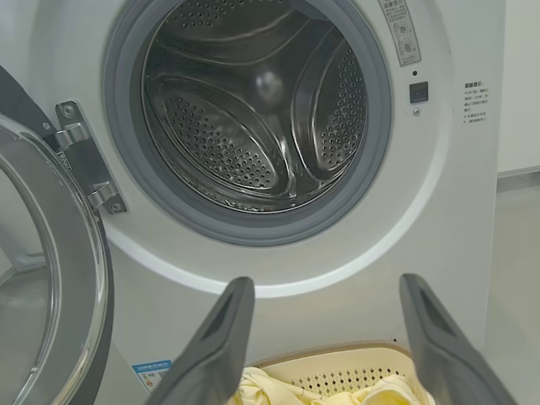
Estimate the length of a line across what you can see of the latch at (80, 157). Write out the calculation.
Actual size ≈ 13.6 cm
Edges: (56, 108), (108, 213)
Size in pixels = √((108 - 56)² + (213 - 108)²) = 117 px
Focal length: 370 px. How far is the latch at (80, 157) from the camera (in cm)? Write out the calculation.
Distance = focal length × actual size / size in pixels = 370 × 13.6 / 117 = 43.0 cm
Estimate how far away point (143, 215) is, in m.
0.50
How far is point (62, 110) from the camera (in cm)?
42.4
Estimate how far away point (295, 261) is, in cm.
54.7
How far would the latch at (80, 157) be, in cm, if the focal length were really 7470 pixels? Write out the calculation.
Distance = focal length × actual size / size in pixels = 7470 × 13.6 / 117 = 868.3 cm
